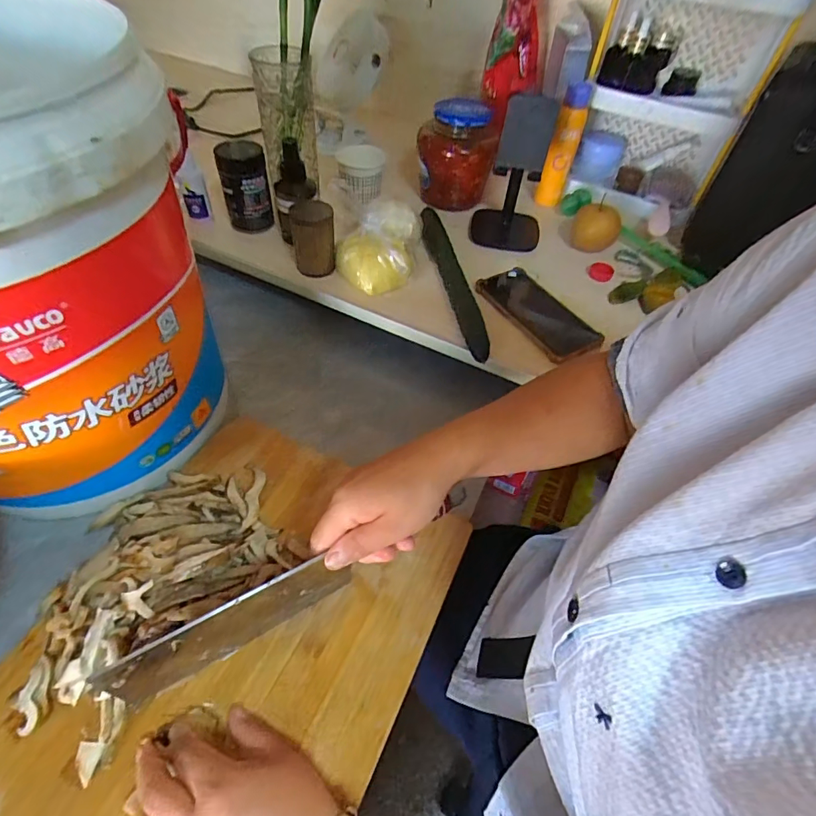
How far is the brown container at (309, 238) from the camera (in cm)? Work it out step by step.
Edges: (311, 199), (314, 278)
Physical size ≈ 10.4 cm
Size in pixels = √((314 - 311)² + (278 - 199)²) = 79 px
Focal length ≈ 460 px
Depth = focal length × physical size / size in pixels = 460 × 10.4 / 79 = 60.6 cm
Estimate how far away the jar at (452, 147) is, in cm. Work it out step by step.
Edges: (457, 97), (457, 212)
Physical size ≈ 17.5 cm
Size in pixels = 212 - 97 = 115 px
Depth = focal length × physical size / size in pixels = 460 × 17.5 / 115 = 70.0 cm
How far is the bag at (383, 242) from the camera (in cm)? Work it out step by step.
Edges: (378, 199), (378, 295)
Physical size ≈ 12.4 cm
Size in pixels = 295 - 199 = 96 px
Depth = focal length × physical size / size in pixels = 460 × 12.4 / 96 = 59.4 cm
